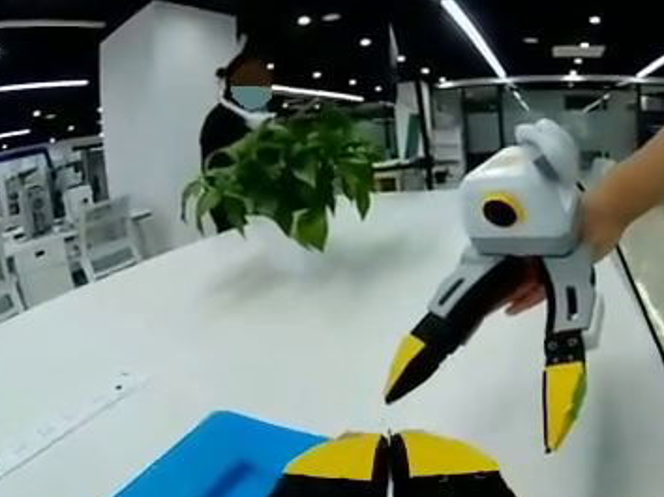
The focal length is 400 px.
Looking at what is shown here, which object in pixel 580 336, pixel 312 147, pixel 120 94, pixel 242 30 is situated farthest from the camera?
pixel 242 30

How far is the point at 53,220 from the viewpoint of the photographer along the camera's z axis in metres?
2.814

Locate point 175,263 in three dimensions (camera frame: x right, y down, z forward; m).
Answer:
(-0.431, 0.039, 1.026)

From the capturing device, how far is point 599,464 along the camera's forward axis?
0.210 metres

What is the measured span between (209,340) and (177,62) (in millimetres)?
3301

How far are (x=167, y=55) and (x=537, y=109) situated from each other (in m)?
5.066

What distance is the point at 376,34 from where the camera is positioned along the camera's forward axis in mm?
4583

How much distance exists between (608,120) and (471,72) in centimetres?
228.8

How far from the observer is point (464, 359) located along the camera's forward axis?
0.400 meters

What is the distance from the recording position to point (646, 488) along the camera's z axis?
0.557 ft

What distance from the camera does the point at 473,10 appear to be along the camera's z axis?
13.061ft

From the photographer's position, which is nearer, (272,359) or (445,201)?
(272,359)

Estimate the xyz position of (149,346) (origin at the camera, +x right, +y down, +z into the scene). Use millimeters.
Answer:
(-274, 140, 530)

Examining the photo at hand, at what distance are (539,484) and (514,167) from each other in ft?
0.720

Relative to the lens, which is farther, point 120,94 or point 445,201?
point 120,94

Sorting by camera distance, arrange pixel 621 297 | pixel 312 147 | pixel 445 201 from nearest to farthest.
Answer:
pixel 621 297 → pixel 312 147 → pixel 445 201

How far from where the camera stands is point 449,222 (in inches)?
43.30

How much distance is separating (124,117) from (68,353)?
10.883 ft

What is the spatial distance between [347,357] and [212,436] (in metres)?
0.210

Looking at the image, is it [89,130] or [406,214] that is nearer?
[406,214]

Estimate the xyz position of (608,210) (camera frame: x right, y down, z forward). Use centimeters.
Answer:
(20.6, -3.0, 24.4)

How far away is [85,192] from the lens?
3074 millimetres

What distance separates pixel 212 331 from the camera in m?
0.561
